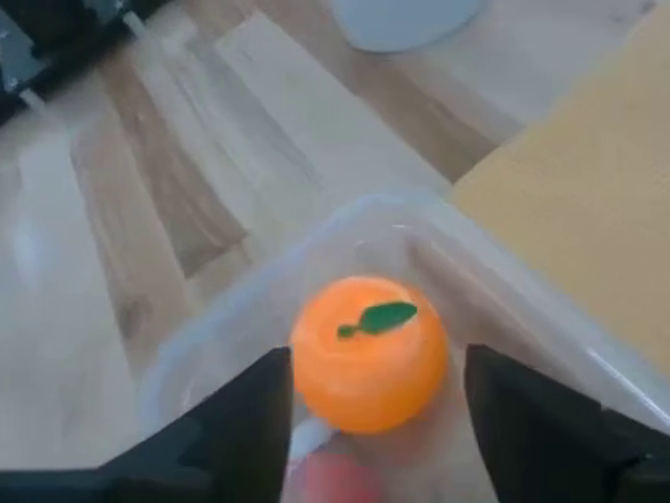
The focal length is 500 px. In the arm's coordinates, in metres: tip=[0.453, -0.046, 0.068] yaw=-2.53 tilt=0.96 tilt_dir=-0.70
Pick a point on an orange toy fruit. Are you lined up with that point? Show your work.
Orange toy fruit: at (367, 336)
Going straight down, the gripper lands at: (442, 446)
Error right in the picture ≈ -0.012 m
Error up in the picture ≈ 0.023 m
Picture right, in the arm's axes = (cos(yaw), sin(yaw)) = (cos(-2.53), sin(-2.53)) = (-0.819, -0.574)
Picture up, in the arm's axes = (-sin(yaw), cos(yaw)) = (0.574, -0.819)
Move = error right * picture right + error up * picture up = -0.012 * (-0.819, -0.574) + 0.023 * (0.574, -0.819) = (0.023, -0.012) m
New position = tip + move = (0.453, -0.046) + (0.023, -0.012) = (0.476, -0.058) m
Distance to move = sqrt(0.023^2 + (-0.012)^2) = 0.026 m
Lined up (within 0.02 m)? 0.026 >= 0.02, so no
